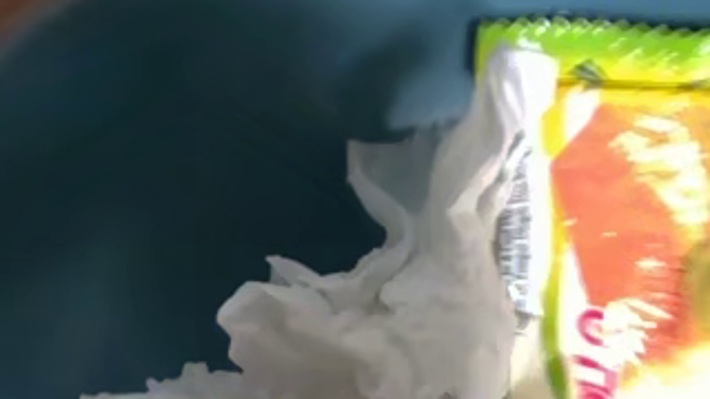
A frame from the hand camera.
The distance from the camera to the spot at pixel (x=653, y=140) is 11.3 centimeters.
The photo places the spot at pixel (x=580, y=165) at a depth of 11.6 centimeters.
The spot at pixel (x=229, y=145) sits 11.7 centimeters from the camera.
